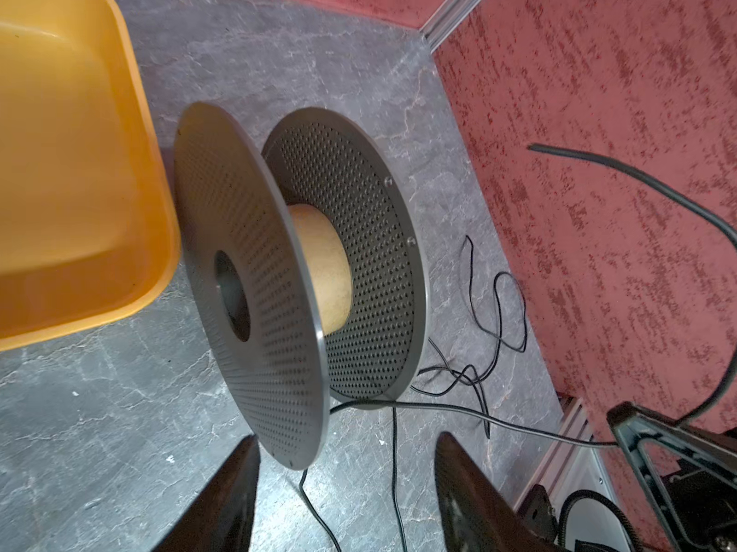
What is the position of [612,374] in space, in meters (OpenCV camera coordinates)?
(0.432, 0.164, 0.589)

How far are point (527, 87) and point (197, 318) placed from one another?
0.614 metres

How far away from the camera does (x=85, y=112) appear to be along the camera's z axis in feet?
0.774

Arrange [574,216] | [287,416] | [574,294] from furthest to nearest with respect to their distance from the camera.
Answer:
[574,294] > [574,216] > [287,416]

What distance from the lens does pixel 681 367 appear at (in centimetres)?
51.8

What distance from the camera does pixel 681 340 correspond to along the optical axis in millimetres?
508

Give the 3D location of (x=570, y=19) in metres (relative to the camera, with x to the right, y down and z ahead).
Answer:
(0.304, -0.364, 0.491)

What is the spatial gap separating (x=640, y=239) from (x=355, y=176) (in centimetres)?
52.9

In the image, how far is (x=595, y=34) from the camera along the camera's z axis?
0.477 metres

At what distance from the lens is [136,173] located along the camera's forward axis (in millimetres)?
246

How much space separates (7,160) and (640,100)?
27.84 inches

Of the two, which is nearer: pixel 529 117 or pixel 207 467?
pixel 207 467

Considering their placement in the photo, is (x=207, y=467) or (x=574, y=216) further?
(x=574, y=216)

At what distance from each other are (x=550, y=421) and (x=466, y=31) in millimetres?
679

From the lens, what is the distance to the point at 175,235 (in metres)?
0.201

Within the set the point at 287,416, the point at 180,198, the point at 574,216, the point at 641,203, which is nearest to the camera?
the point at 287,416

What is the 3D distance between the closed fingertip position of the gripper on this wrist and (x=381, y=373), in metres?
0.108

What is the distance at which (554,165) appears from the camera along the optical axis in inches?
21.98

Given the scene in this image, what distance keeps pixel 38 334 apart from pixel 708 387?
0.773 metres

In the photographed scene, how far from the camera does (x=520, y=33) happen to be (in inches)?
21.24

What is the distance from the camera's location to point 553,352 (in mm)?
650

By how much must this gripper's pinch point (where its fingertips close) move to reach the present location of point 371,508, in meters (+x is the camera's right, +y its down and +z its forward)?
(0.009, 0.175, 0.230)

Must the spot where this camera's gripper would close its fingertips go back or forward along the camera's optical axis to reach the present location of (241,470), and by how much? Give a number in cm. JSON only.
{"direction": "back", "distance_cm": 1.8}

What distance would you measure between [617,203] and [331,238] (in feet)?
1.712

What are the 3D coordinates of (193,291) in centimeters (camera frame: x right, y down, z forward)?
(-14.8, 1.2, 25.2)

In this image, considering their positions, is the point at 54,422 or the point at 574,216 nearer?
the point at 54,422

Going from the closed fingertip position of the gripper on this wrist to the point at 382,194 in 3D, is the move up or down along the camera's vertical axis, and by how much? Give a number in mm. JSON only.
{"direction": "up", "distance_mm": 94}
